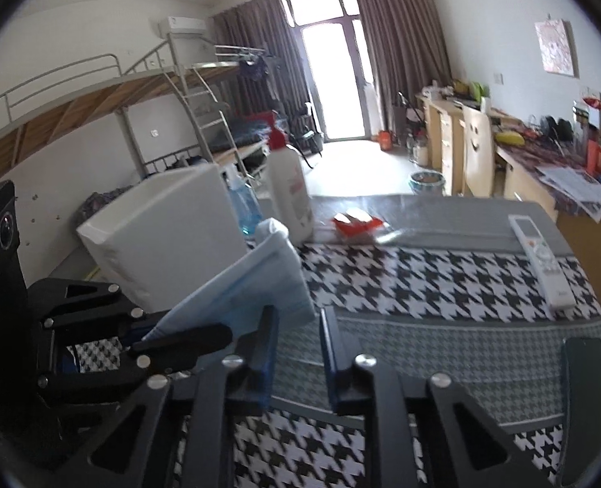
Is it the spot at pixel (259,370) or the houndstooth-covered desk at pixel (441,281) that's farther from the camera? For the spot at pixel (259,370) versus the houndstooth-covered desk at pixel (441,281), the deeper object is the houndstooth-covered desk at pixel (441,281).
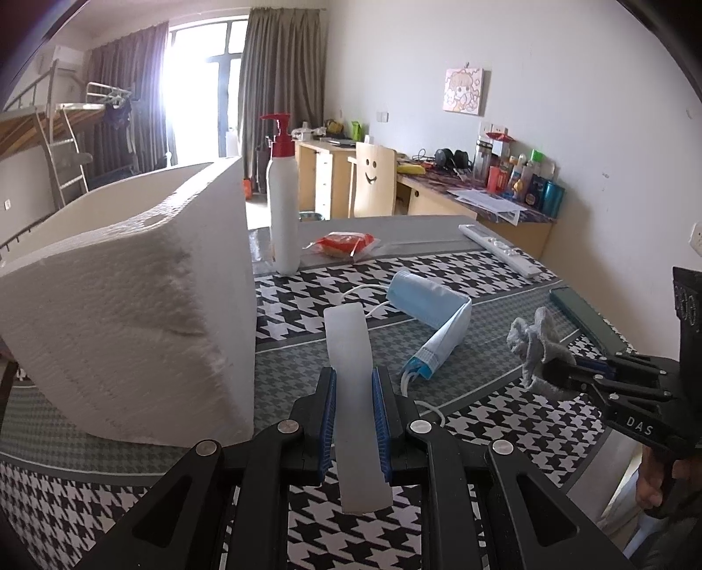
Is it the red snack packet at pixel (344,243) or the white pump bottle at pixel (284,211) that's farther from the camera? For the red snack packet at pixel (344,243) versus the white pump bottle at pixel (284,211), the deeper object is the red snack packet.
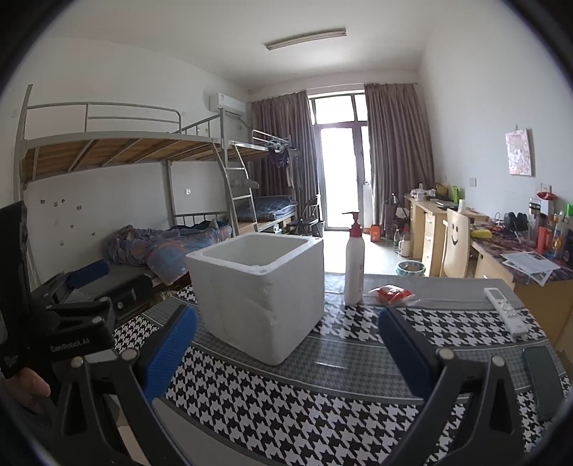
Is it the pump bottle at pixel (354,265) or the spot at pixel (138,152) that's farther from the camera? For the pump bottle at pixel (354,265) versus the spot at pixel (138,152), the deeper object is the spot at pixel (138,152).
